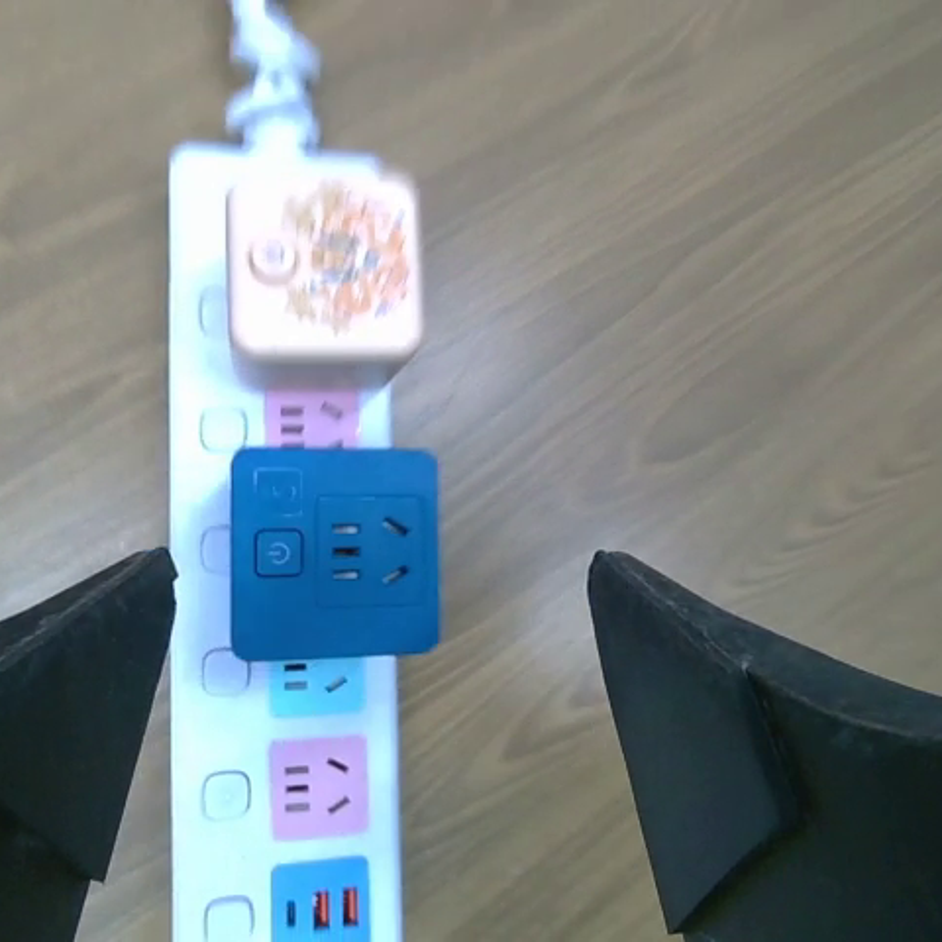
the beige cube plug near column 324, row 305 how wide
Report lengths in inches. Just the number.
2.1
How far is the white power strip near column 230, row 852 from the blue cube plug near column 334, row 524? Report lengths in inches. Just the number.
5.1
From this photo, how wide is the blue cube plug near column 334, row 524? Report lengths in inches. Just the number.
2.2
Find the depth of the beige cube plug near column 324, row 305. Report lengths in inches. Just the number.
8.6
